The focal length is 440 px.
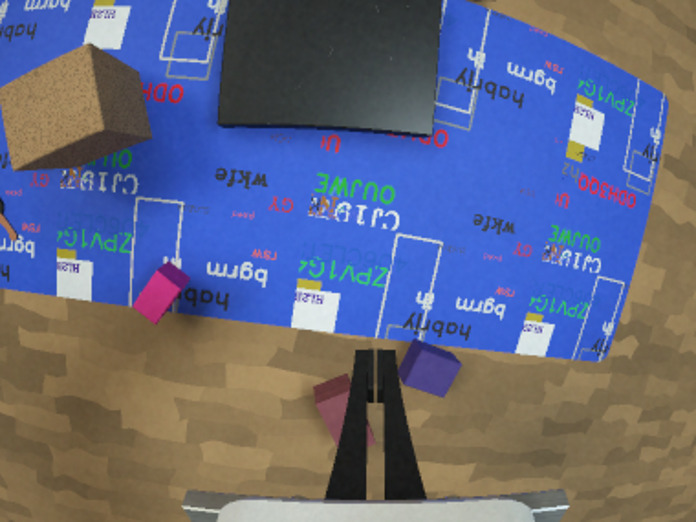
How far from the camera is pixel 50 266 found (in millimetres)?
300

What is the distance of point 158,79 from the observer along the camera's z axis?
0.286 metres

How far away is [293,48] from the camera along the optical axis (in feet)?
0.892

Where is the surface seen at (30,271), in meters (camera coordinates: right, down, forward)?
(-0.262, 0.000, 0.298)

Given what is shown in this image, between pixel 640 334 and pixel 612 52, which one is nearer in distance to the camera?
pixel 612 52

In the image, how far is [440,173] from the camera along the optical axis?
326 mm

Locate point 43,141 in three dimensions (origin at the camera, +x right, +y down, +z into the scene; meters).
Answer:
(-0.172, -0.072, 0.203)

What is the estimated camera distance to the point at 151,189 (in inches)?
11.87

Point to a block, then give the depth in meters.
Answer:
[429,369], 0.330 meters

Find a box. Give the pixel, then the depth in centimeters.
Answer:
[330,54], 27.6 centimeters

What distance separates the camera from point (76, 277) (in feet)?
1.002

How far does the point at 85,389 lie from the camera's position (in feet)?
1.063

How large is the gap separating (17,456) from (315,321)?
0.345m

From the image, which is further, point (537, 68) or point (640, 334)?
point (640, 334)

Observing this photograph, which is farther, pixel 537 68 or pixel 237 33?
pixel 537 68

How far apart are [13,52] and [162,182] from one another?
18.4 centimetres

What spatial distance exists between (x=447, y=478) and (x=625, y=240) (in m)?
0.292

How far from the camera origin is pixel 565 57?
0.316 meters

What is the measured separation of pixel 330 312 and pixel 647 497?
1.745 feet
